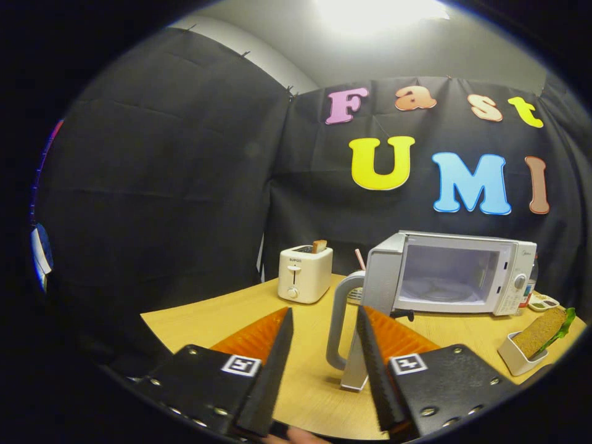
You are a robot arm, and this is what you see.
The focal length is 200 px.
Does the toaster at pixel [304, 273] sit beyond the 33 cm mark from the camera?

Yes

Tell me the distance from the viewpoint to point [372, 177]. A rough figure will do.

Approximately 83 cm

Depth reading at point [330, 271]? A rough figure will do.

Approximately 66 cm

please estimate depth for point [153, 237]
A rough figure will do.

Approximately 62 cm

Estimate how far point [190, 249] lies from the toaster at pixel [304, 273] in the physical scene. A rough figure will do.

Approximately 52 cm

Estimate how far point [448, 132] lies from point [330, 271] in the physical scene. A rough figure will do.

Approximately 87 cm

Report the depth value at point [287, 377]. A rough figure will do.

Approximately 23 cm

